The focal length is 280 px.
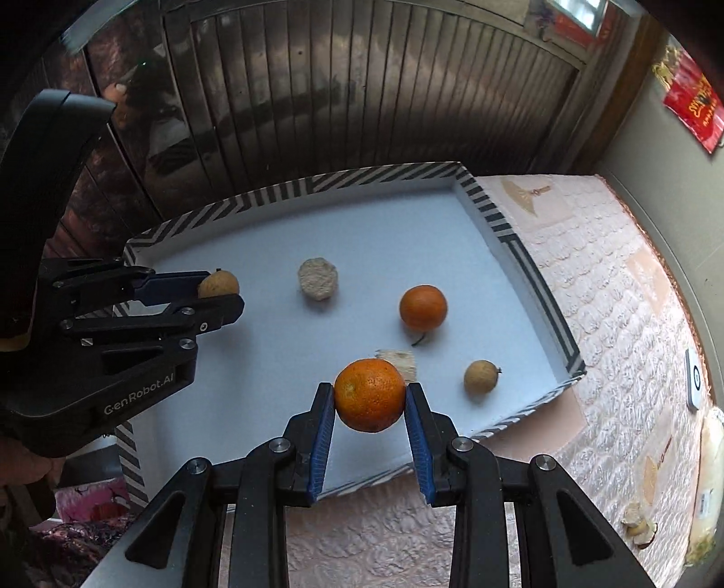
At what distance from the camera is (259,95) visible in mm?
199

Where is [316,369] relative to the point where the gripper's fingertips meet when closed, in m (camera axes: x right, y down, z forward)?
(-0.032, -0.004, 0.052)

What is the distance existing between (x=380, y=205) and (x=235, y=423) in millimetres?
217

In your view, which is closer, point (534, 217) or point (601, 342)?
point (601, 342)

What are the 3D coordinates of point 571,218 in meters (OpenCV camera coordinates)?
(0.278, -0.137, 0.279)

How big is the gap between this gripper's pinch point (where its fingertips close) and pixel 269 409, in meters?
0.077

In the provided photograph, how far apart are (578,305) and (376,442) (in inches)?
9.25

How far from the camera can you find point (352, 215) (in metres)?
0.237

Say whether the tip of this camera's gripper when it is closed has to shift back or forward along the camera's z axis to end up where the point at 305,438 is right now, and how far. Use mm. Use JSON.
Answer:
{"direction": "back", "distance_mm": 45}

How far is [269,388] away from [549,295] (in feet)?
0.705

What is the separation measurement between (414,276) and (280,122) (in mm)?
228

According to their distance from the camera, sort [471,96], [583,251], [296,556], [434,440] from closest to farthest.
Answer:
[434,440] → [296,556] → [583,251] → [471,96]

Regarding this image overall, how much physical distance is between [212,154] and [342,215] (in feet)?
0.556

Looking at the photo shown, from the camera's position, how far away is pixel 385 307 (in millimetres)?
202

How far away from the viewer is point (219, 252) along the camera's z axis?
0.702ft

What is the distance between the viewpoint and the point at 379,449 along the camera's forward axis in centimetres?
16.2

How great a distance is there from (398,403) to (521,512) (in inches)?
2.70

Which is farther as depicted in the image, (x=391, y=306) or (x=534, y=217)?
(x=534, y=217)

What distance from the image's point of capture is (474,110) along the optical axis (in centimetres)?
31.2

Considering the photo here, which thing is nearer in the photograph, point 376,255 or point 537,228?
point 376,255

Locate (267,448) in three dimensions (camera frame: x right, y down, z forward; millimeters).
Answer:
(-29, 38, 74)

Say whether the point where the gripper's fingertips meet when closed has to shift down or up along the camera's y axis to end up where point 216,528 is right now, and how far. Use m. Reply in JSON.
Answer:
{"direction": "down", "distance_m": 0.021}

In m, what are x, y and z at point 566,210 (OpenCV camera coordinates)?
(0.277, -0.151, 0.285)

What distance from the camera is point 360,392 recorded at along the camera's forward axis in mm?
111

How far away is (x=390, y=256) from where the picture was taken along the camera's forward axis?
0.221 m

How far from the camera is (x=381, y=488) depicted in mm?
153

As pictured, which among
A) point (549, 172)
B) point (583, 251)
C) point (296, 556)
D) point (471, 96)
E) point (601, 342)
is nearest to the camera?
point (296, 556)
